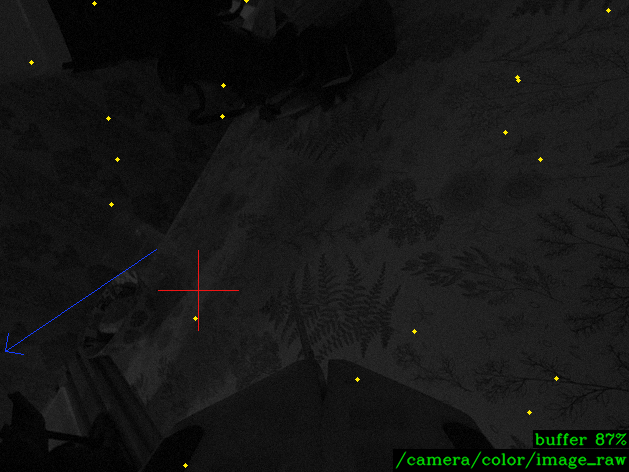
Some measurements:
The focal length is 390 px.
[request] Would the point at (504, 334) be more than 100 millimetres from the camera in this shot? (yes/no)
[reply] Yes
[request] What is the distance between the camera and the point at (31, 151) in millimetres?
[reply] 584 millimetres or so.
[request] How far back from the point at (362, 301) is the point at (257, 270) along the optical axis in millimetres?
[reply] The gap is 115 millimetres.
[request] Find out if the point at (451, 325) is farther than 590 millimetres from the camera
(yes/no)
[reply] No
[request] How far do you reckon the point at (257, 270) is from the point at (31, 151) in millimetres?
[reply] approx 438 millimetres
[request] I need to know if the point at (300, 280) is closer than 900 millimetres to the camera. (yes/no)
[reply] Yes
